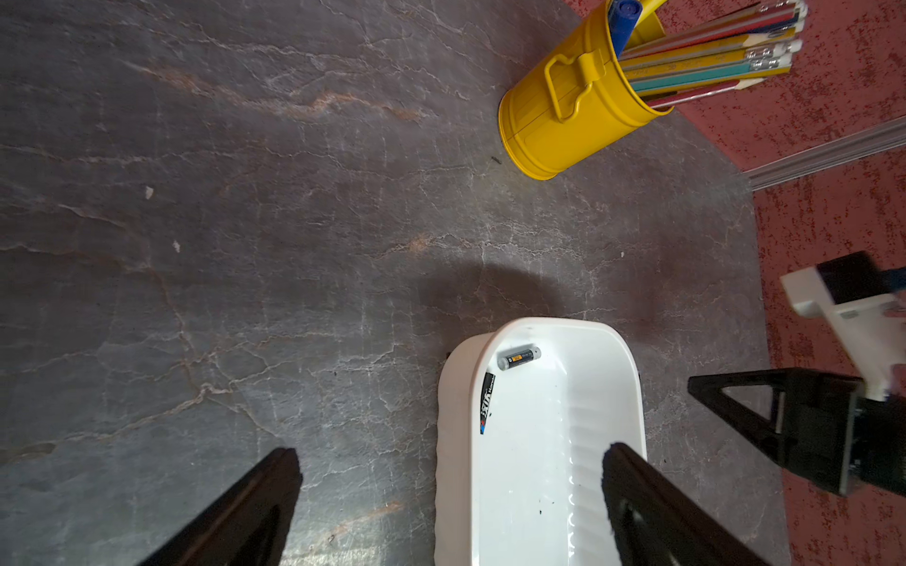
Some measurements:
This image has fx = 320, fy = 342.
Question: I need to line up with the yellow pencil cup. How far sideways?
Options: left 9.3 cm | right 9.3 cm
Answer: right 9.3 cm

Question: How far is the yellow pencil cup in front of your fingers, counting only the direction they point?
Options: 13.8 cm | 20.3 cm
Answer: 20.3 cm

